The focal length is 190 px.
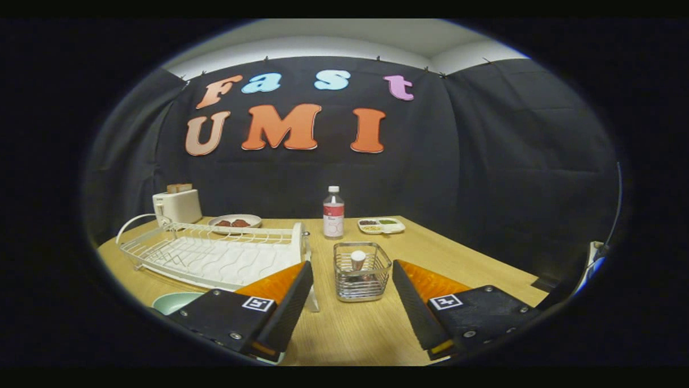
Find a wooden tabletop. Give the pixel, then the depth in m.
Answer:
(432, 255), 0.408 m

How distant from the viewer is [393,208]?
31.94 inches

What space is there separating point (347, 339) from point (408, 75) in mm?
1157

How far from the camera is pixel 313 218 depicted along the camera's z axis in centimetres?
75.9

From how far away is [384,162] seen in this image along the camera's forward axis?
2.567ft

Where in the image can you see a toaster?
(176, 207)

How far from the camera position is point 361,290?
243 mm

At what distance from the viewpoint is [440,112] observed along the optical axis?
79.5 centimetres

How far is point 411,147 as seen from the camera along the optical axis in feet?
2.608

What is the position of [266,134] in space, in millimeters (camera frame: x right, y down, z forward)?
(-322, -283, 688)

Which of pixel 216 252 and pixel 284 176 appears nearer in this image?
pixel 216 252

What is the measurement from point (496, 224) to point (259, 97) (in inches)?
50.24

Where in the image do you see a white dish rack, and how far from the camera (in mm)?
[217, 255], 321 mm

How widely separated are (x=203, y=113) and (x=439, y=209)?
4.254ft

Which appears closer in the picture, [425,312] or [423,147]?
[425,312]

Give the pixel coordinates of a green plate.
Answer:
(174,301)

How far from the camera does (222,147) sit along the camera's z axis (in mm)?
660

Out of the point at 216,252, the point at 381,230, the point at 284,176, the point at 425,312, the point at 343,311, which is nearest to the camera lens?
the point at 425,312

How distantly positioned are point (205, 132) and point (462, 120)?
1.283m

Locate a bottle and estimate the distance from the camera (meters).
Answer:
(334, 212), 0.514 meters

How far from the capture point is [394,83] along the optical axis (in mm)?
747

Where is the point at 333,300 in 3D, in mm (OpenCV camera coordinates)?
(-18, 192, 249)

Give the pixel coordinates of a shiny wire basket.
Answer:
[362, 271]
